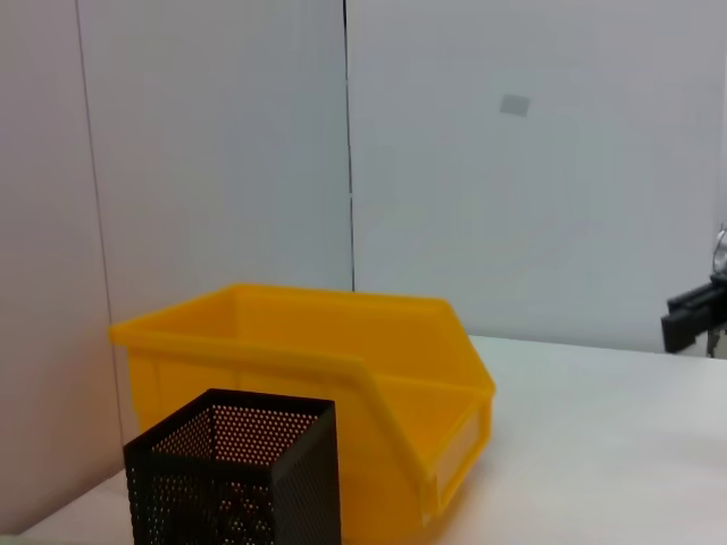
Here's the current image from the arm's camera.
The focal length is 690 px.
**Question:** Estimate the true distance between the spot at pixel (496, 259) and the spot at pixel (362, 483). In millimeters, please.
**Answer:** Approx. 460 mm.

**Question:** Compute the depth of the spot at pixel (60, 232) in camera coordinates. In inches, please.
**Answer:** Approx. 18.2 in.

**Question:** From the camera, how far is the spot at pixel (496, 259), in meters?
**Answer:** Approx. 0.801 m.

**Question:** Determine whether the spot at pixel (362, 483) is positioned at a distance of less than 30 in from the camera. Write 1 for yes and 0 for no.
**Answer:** 1

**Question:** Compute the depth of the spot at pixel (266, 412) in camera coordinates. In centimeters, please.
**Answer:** Approx. 35.4 cm.

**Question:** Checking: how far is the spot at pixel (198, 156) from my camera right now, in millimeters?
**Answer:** Approx. 587 mm.

